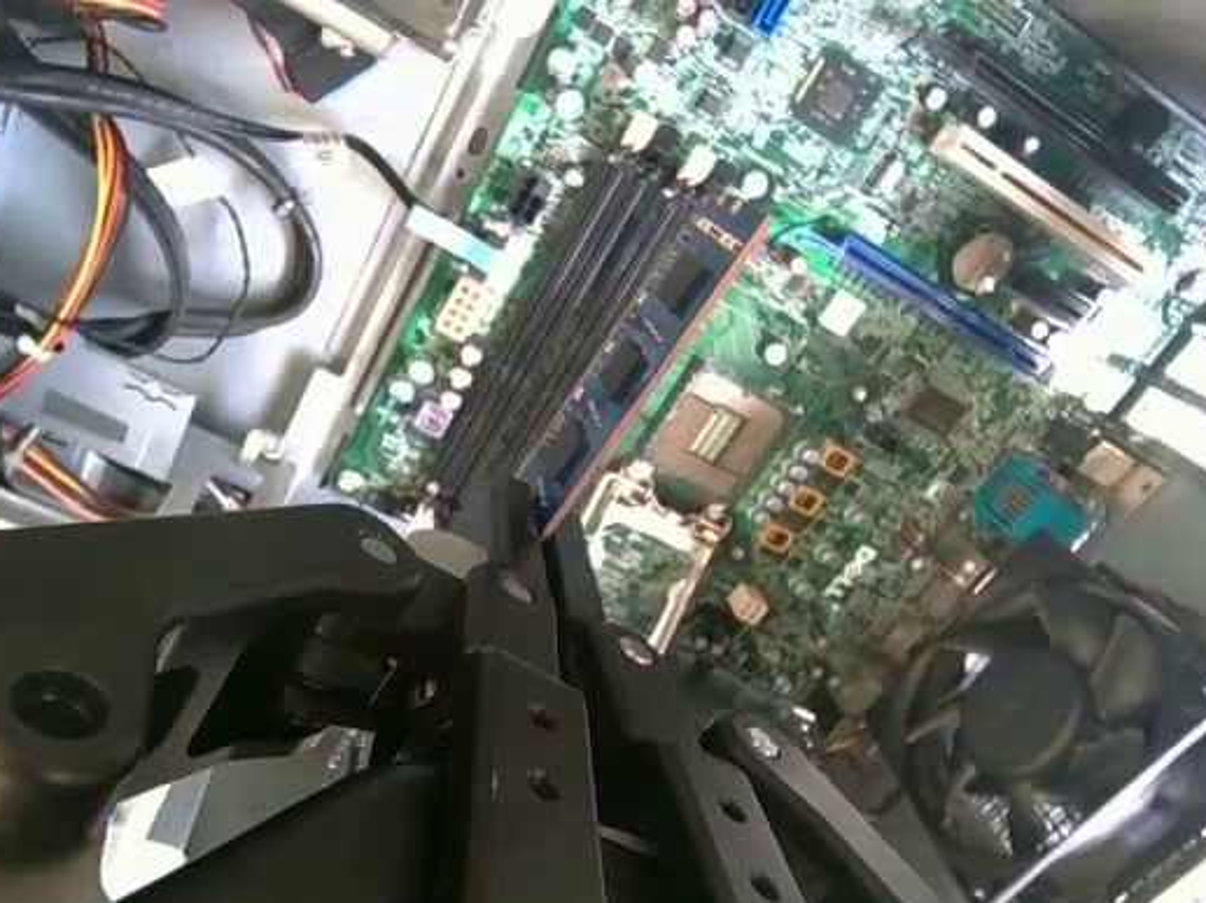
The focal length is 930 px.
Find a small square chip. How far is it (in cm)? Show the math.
Pixel: (840, 92)
Endpoints: (808, 78), (868, 115)
Span in pixels = sqrt((868 - 808)^2 + (115 - 78)^2) = 70 px
True span ≈ 2.2 cm
Depth = focal length * true span / span in pixels = 930 * 2.2 / 70 = 29.2 cm
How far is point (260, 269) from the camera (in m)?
0.323
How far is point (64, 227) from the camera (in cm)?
31.2
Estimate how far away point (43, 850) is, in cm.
6.7
